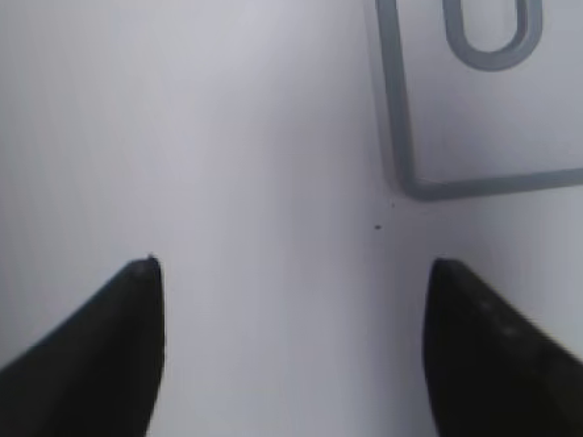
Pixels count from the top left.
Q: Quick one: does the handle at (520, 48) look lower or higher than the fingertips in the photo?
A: higher
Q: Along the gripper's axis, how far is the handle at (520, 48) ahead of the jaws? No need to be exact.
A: 17 cm
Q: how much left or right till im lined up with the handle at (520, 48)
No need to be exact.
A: 10 cm to the right
